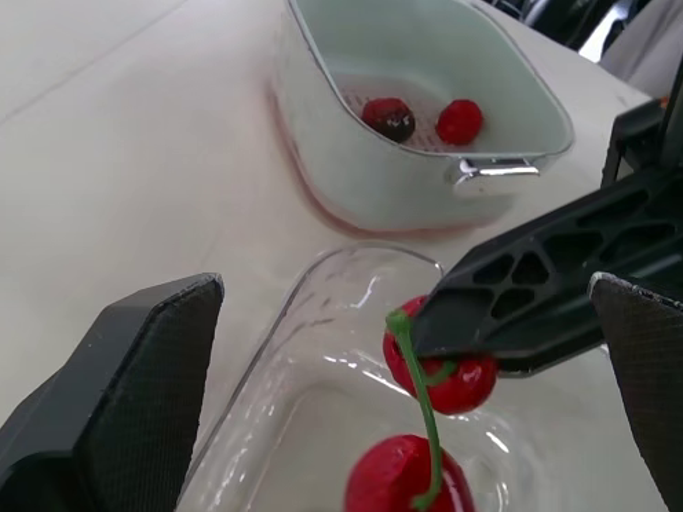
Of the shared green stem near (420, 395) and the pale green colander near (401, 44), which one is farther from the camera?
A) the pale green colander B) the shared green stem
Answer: A) the pale green colander
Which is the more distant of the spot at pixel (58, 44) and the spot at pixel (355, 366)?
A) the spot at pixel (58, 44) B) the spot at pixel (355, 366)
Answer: A) the spot at pixel (58, 44)
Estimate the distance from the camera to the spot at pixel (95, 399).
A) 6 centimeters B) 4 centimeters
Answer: A) 6 centimeters
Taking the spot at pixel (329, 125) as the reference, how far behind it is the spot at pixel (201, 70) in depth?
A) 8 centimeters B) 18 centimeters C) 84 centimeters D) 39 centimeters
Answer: A) 8 centimeters
